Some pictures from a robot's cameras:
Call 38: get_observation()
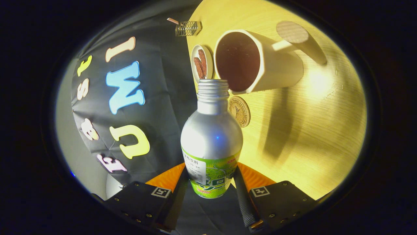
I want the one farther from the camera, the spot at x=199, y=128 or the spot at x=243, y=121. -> The spot at x=243, y=121
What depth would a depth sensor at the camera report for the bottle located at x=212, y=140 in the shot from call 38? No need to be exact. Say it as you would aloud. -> Three inches
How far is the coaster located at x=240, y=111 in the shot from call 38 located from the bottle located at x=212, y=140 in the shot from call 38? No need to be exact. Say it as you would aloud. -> Ten inches
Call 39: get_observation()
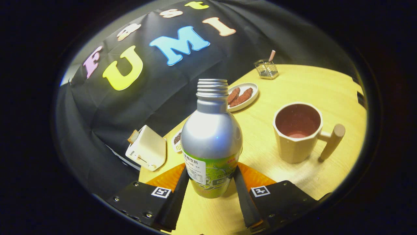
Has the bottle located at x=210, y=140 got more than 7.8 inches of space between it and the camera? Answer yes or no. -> No
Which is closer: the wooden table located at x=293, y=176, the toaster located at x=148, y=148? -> The wooden table
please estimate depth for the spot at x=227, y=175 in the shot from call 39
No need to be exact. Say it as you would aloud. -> Four inches
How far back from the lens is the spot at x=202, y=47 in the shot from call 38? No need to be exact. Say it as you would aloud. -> Twelve inches
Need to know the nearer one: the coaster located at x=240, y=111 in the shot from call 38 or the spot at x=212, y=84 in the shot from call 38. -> The spot at x=212, y=84 in the shot from call 38
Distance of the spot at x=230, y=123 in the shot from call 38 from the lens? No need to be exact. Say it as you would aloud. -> Four inches
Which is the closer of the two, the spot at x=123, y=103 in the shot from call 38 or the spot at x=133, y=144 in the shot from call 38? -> The spot at x=123, y=103 in the shot from call 38
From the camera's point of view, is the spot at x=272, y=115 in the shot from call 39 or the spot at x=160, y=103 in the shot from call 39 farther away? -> The spot at x=160, y=103 in the shot from call 39
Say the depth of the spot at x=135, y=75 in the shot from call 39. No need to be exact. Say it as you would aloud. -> Eighteen inches
